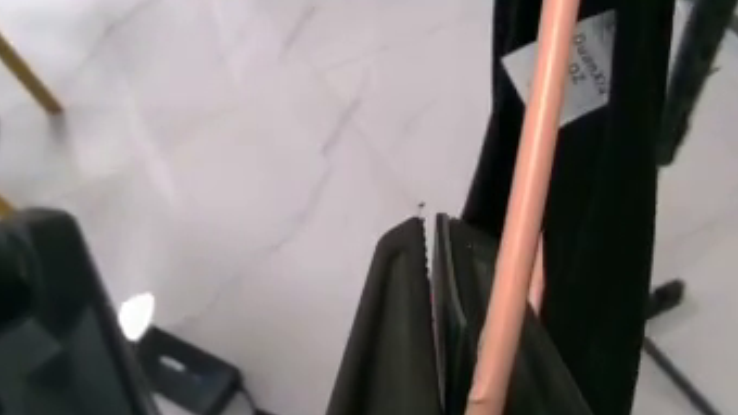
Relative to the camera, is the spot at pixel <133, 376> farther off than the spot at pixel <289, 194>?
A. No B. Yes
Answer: A
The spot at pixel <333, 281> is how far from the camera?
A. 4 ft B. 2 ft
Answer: A
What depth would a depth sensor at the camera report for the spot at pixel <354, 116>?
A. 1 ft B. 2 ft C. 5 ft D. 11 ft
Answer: C
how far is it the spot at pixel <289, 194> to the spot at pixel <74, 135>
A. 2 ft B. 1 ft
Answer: A
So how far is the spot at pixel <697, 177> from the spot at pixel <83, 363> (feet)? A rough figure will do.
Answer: 4 ft.
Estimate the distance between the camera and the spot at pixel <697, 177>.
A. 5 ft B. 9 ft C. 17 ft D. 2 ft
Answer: A
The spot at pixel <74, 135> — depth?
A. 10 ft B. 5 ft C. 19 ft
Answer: B
